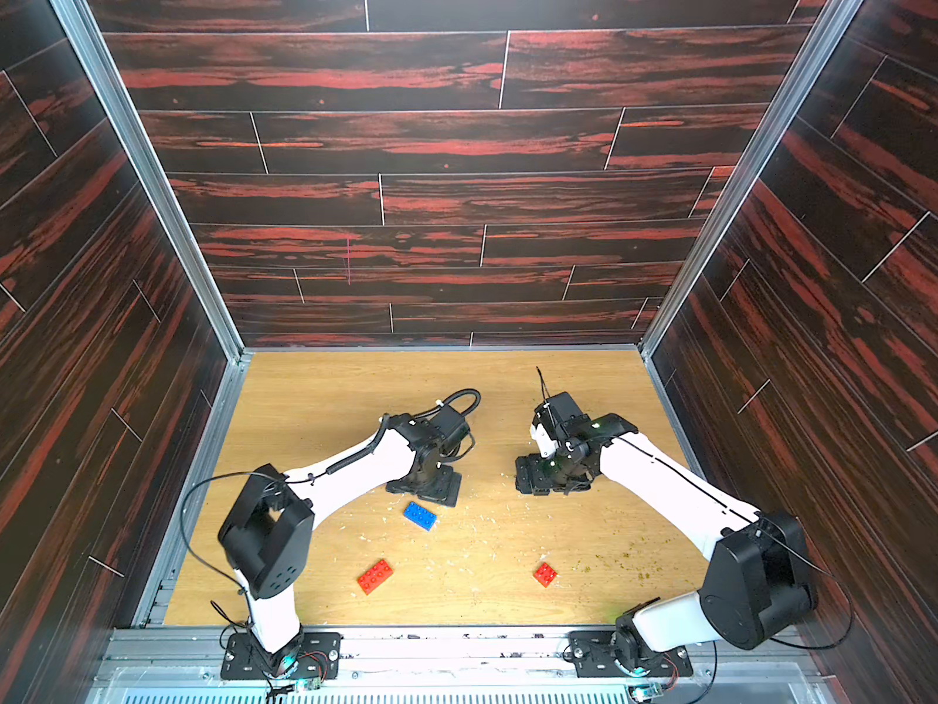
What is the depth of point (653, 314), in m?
1.167
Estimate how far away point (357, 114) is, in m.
0.783
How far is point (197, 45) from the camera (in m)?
0.712
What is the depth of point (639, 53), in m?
0.715
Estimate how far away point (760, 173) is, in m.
0.852
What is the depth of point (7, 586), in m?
0.584
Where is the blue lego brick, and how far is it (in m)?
(414, 513), 0.903 m
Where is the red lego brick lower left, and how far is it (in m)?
(377, 575), 0.829 m
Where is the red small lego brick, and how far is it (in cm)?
(546, 575), 82.5 cm
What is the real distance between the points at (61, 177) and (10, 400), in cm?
35.6
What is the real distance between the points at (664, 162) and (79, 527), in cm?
125.4
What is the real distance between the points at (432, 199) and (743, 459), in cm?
84.1
